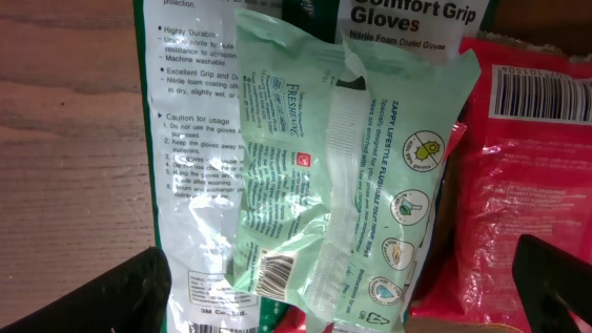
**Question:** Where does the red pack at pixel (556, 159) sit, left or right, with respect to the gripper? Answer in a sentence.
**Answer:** In the photo, the red pack at pixel (556, 159) is found to the right of the gripper.

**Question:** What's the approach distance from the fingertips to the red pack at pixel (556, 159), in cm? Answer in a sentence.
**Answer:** Along where the gripper points, the separation between its tips and the red pack at pixel (556, 159) is 4.4 cm.

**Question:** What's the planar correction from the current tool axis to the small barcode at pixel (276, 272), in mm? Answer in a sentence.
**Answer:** To center the small barcode at pixel (276, 272) on the tool axis, the gripper moves 24 mm left and 37 mm down.

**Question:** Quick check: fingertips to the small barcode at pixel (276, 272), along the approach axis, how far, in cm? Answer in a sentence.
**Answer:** Along where the gripper points, the separation between its tips and the small barcode at pixel (276, 272) is 3.7 cm.

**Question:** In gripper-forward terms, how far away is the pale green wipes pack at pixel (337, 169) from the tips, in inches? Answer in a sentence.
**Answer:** Looking down the gripper's axis, the fingertips are behind the pale green wipes pack at pixel (337, 169) by 1.2 in.

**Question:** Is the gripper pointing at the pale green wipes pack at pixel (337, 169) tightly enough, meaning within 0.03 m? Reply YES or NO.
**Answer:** YES

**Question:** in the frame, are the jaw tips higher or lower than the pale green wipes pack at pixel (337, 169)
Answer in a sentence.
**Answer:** In the frame, the jaw tips appear lower than the pale green wipes pack at pixel (337, 169).

